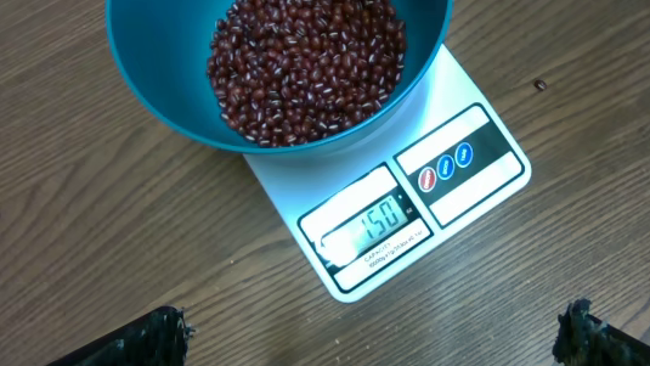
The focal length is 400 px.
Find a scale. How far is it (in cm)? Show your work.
Position in the image: (374, 201)
Endpoints: (292, 234), (491, 106)
Apparent size = sqrt((491 - 292)^2 + (234 - 106)^2) = 237 px
Real size: about 15.3 cm
Depth = focal length * real size / apparent size = 400 * 15.3 / 237 = 25.8 cm
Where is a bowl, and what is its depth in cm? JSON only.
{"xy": [167, 5], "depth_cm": 21.7}
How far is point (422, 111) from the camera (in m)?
0.257
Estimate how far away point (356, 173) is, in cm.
25.1
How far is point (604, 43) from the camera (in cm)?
28.7
